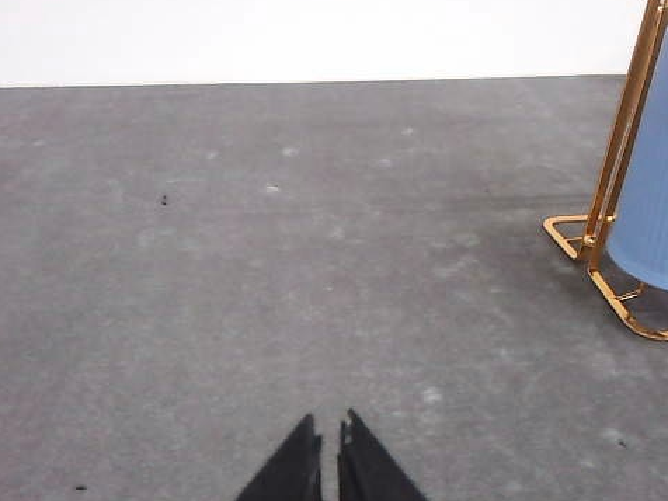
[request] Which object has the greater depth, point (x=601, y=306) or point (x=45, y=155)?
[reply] Point (x=45, y=155).
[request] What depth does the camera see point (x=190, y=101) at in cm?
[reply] 65.2 centimeters.
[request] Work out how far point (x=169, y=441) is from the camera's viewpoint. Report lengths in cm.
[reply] 26.5 centimeters.
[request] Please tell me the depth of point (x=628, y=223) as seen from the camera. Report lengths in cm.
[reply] 31.6 centimeters.
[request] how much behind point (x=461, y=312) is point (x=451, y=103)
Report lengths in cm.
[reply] 31.1 centimeters.
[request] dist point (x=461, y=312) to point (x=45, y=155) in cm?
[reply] 37.3 centimeters.
